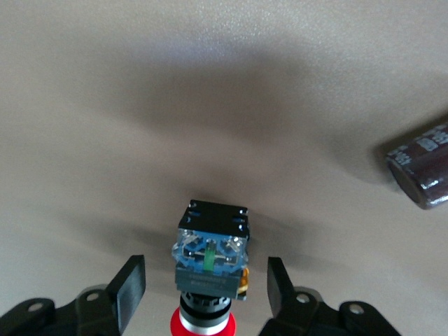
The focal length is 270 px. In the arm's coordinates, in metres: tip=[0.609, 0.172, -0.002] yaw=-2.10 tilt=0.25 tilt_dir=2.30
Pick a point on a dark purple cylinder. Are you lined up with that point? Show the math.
Dark purple cylinder: pixel (417, 164)
Going straight down, the gripper lands at: (207, 267)
Error right in the picture: about 0.092 m
Error up in the picture: about 0.075 m
Picture right, in the arm's axes = (cos(yaw), sin(yaw)) = (cos(-2.10), sin(-2.10)) = (-0.505, -0.863)
Picture up, in the arm's axes = (-sin(yaw), cos(yaw)) = (0.863, -0.505)
Move = error right * picture right + error up * picture up = 0.092 * (-0.505, -0.863) + 0.075 * (0.863, -0.505) = (0.018, -0.117) m
Goal = tip + move = (0.609, 0.172) + (0.018, -0.117) = (0.627, 0.055) m
Length of the move = sqrt(0.018^2 + (-0.117)^2) = 0.118 m
Lined up (within 0.02 m)? 0.118 >= 0.02, so no
